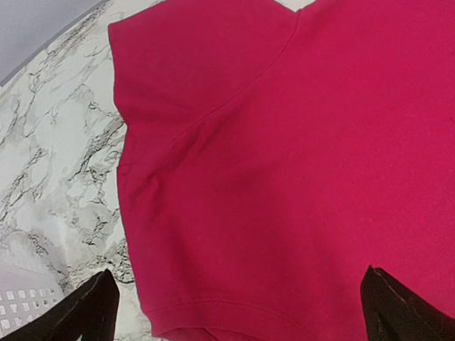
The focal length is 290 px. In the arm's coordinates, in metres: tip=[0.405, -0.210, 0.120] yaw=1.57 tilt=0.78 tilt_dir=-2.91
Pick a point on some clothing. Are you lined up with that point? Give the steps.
Clothing: at (321, 141)
Where the gripper would land, going straight down: (275, 261)
Gap right in the picture: about 0.038 m
Gap up in the picture: about 0.084 m
Picture right, in the arm's axes = (cos(yaw), sin(yaw)) = (cos(1.57), sin(1.57)) = (0.001, 1.000)
Picture up, in the arm's axes = (-sin(yaw), cos(yaw)) = (-1.000, 0.001)
Move = gap right * picture right + gap up * picture up = 0.038 * (0.001, 1.000) + 0.084 * (-1.000, 0.001) = (-0.084, 0.038) m
Target = tip + move = (0.405, -0.210) + (-0.084, 0.038) = (0.321, -0.172) m
Distance to move = sqrt((-0.084)^2 + 0.038^2) = 0.092 m
Lined up (within 0.02 m)? 0.092 >= 0.02, so no
